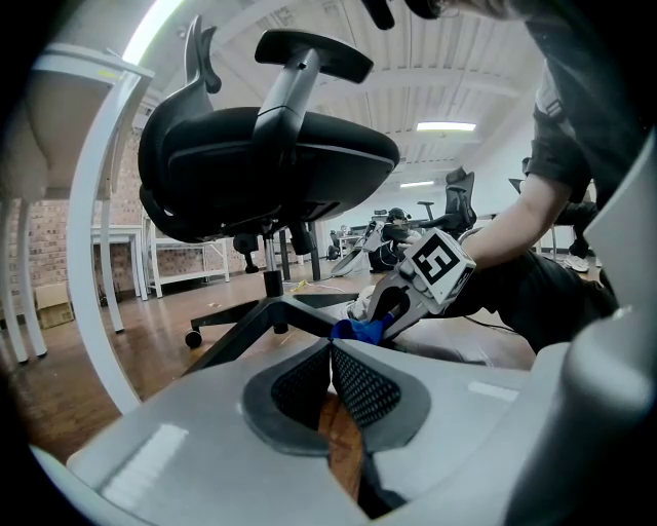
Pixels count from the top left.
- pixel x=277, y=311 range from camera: 37 centimeters
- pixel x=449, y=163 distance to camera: 391 centimeters
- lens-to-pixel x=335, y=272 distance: 164 centimeters
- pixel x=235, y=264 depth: 281 centimeters
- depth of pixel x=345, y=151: 23 centimeters
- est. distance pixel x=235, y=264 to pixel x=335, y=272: 224 centimeters
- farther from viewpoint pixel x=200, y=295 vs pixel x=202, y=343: Pixel x=200, y=295
